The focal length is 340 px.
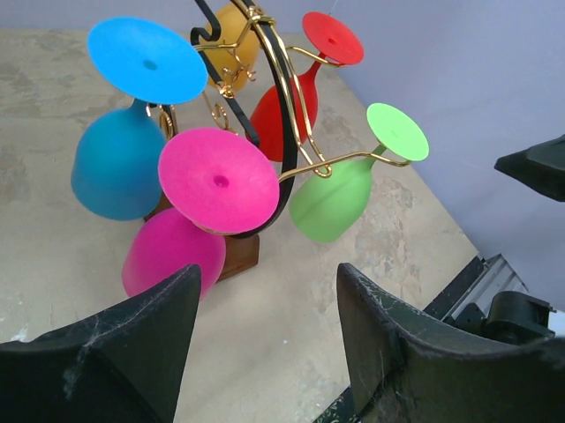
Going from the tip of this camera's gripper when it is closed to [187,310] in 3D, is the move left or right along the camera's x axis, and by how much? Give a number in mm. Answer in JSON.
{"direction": "left", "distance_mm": 29}

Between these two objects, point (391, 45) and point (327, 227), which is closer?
point (327, 227)

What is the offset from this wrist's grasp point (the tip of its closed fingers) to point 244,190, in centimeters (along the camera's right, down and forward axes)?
(-1.7, -3.9, 6.2)

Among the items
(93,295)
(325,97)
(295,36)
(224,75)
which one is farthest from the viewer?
(295,36)

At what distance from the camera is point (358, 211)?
1.344 ft

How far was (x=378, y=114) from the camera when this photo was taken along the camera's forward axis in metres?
0.342

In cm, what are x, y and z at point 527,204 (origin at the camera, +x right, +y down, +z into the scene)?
(49.6, -2.2, 69.9)

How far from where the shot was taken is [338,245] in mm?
586

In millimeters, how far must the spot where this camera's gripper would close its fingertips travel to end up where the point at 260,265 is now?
354

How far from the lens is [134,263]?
27.3 cm

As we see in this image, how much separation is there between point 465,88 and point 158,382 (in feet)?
2.638

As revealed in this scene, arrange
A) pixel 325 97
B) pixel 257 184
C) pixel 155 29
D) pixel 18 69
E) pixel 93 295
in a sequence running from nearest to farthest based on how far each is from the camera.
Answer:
pixel 257 184, pixel 155 29, pixel 93 295, pixel 18 69, pixel 325 97

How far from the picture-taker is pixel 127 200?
30.5 centimetres

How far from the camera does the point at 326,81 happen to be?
2.755 feet

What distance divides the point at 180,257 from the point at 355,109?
694mm

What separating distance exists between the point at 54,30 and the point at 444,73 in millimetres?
740

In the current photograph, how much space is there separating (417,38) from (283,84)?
0.635 m

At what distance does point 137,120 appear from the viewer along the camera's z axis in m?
0.267

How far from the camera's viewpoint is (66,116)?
1.573 feet

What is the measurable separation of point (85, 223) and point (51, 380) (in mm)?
422

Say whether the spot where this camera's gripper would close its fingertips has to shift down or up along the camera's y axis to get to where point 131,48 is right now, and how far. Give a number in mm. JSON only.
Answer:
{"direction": "up", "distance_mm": 134}

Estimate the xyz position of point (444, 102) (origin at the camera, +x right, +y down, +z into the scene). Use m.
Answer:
(0.349, -0.248, 0.754)

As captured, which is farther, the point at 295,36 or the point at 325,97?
the point at 295,36

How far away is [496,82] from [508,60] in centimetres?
4.2

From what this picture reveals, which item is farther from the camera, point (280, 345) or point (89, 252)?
point (280, 345)

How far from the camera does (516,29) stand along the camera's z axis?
2.042 ft

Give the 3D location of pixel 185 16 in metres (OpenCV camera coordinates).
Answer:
(-0.200, -0.393, 0.672)
